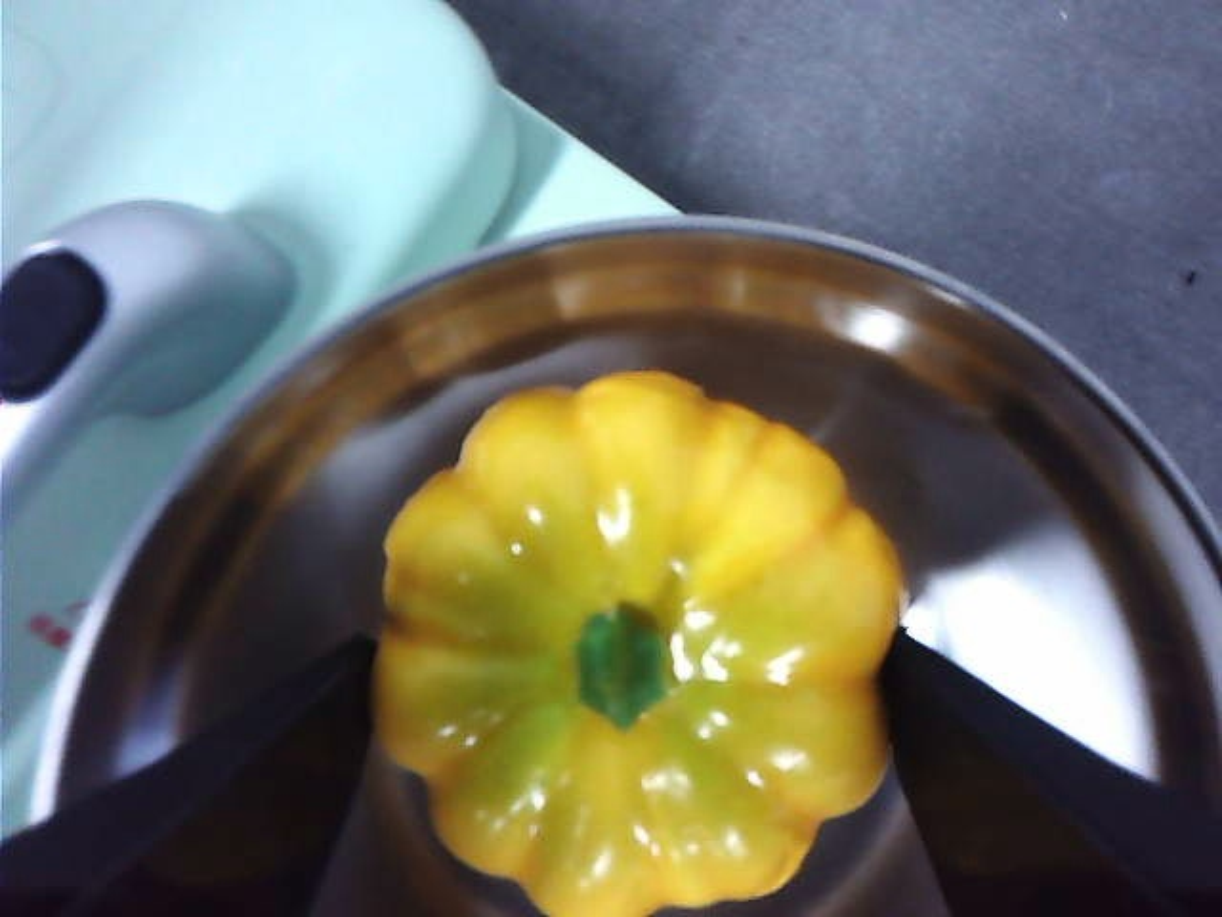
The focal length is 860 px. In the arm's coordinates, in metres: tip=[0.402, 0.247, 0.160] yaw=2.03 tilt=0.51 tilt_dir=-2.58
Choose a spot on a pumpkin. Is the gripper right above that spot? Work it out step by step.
Pumpkin: pixel (634, 640)
Spot straight below the gripper: (633, 662)
Offset right in the image ≈ 0.001 m
Offset up in the image ≈ 0.004 m
Image right, in the arm's axes = (cos(yaw), sin(yaw)) = (cos(2.03), sin(2.03)) = (-0.443, 0.896)
Image up, in the arm's axes = (-sin(yaw), cos(yaw)) = (-0.896, -0.443)
Move = offset right * image right + offset up * image up = 0.001 * (-0.443, 0.896) + 0.004 * (-0.896, -0.443) = (-0.004, -0.001) m
New position = tip + move = (0.402, 0.247) + (-0.004, -0.001) = (0.398, 0.246) m
Length of the move = sqrt((-0.004)^2 + (-0.001)^2) = 0.004 m
Lined up (within 0.02 m)? 0.004 < 0.02, so yes
